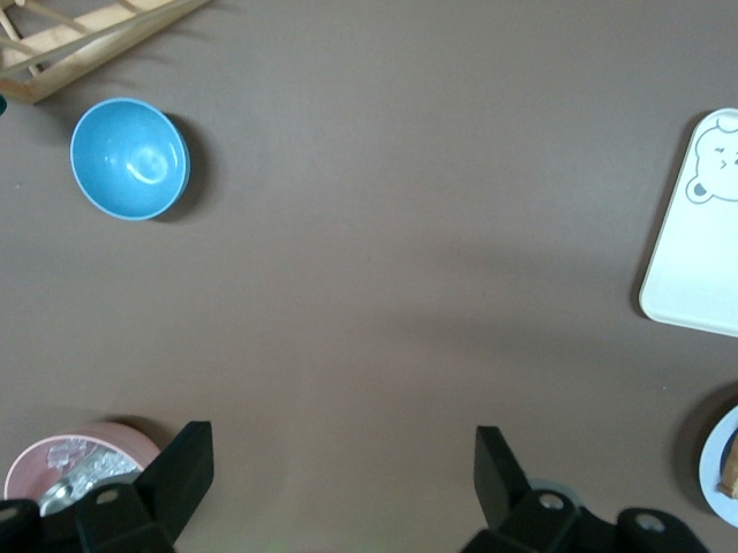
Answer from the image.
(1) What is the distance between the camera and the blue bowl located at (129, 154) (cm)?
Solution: I'd say 54.0 cm.
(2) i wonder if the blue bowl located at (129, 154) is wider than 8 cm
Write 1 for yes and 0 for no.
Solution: 1
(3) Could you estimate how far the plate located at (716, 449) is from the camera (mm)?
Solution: Maybe 590 mm.
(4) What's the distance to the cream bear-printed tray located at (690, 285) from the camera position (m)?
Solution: 0.572 m or so.
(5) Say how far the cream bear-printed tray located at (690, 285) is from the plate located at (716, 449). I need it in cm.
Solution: ~22.5 cm
